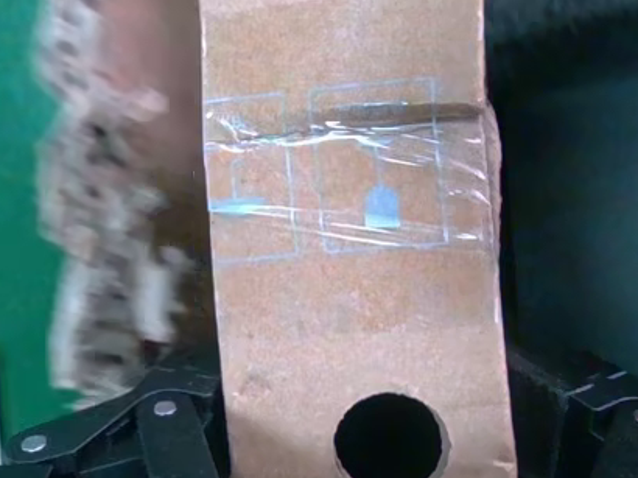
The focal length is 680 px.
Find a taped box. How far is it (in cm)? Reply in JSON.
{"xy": [346, 108], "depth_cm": 12.7}
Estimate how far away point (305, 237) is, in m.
0.128
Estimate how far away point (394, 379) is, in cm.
12.7
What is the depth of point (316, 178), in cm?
12.8
